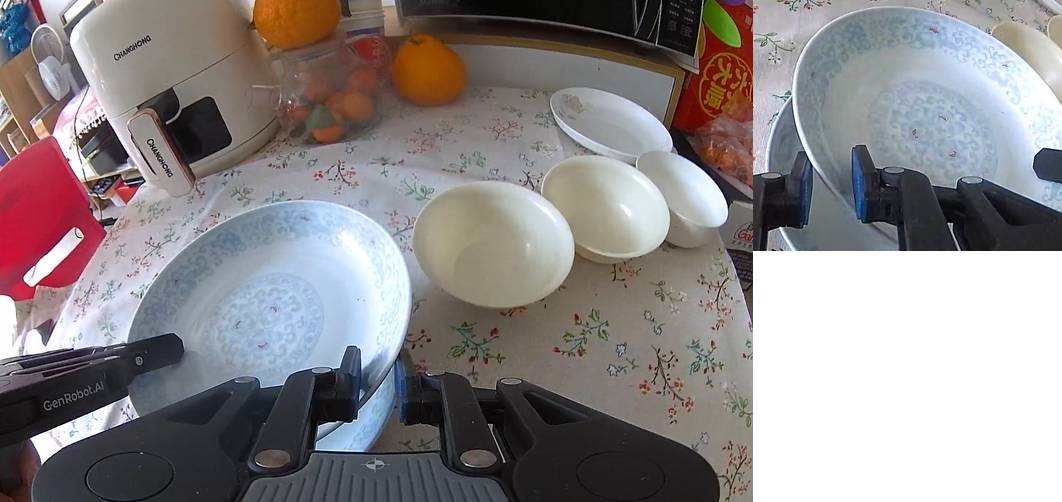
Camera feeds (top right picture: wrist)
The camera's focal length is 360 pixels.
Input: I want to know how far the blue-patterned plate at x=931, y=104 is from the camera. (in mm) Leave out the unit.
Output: 211
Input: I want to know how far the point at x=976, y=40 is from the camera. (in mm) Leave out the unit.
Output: 228
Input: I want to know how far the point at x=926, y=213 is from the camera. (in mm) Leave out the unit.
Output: 86
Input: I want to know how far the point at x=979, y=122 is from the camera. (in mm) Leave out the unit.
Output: 217
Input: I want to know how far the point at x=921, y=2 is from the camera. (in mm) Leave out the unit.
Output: 356
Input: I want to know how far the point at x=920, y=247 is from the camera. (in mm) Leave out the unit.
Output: 72
